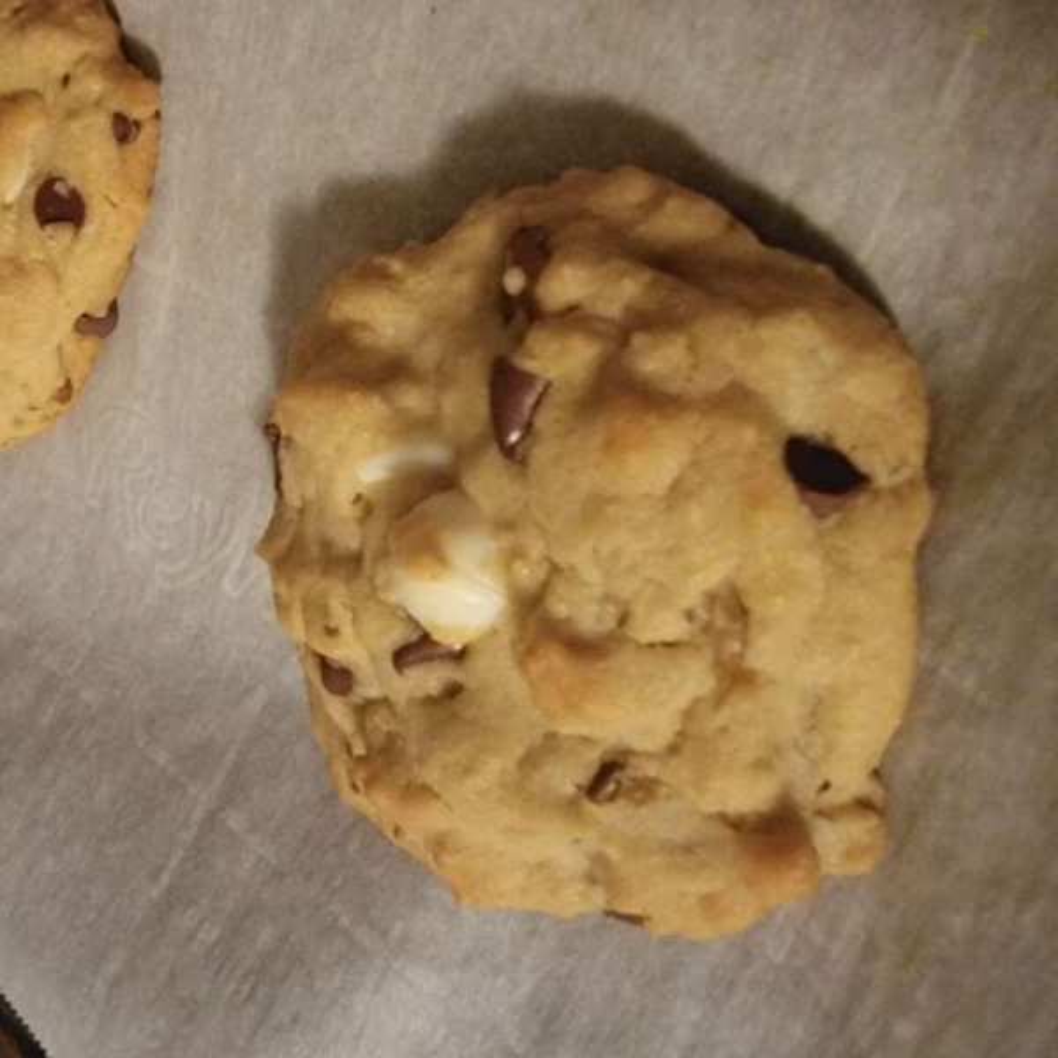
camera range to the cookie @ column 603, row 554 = 20.7cm.
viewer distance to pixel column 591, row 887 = 22.2cm.
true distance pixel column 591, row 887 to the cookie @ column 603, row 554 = 3.8cm.
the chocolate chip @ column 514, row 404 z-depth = 21.0cm.
